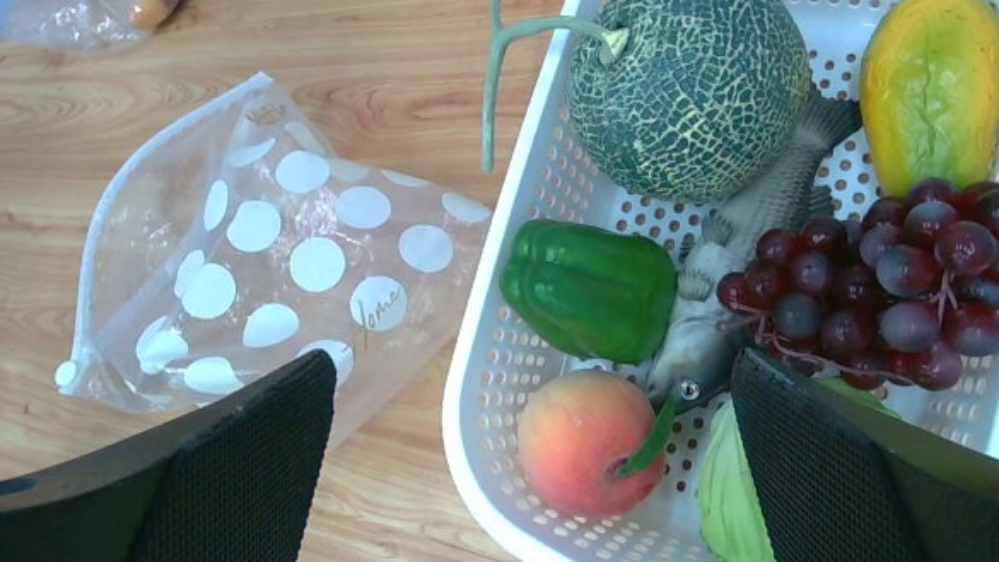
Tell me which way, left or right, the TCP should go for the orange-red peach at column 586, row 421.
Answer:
Hmm, right.
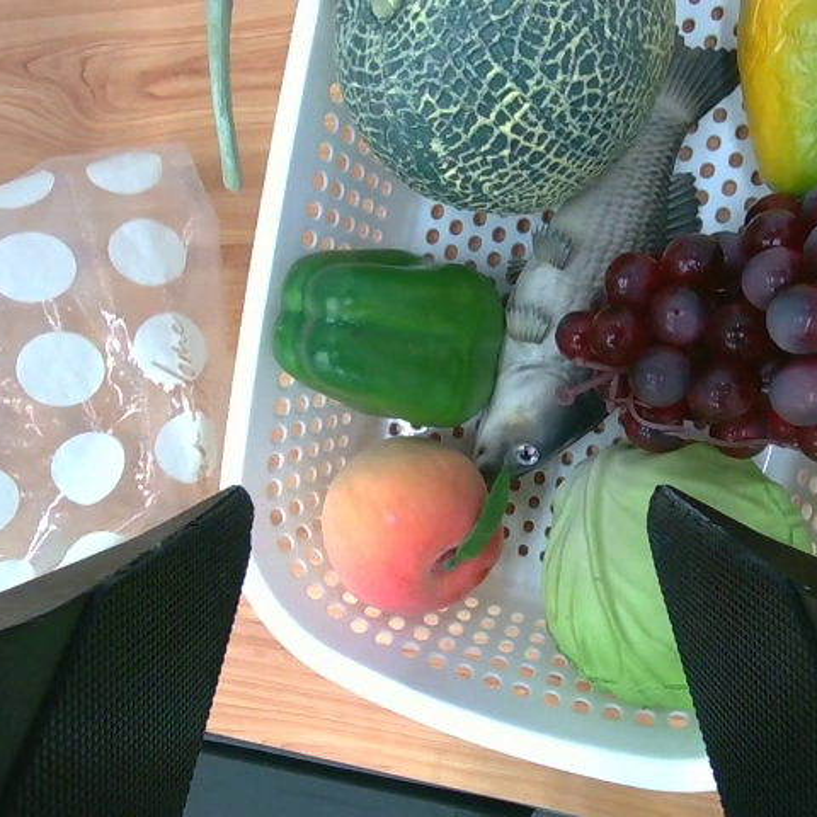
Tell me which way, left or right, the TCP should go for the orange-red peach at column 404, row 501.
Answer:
Hmm, left.
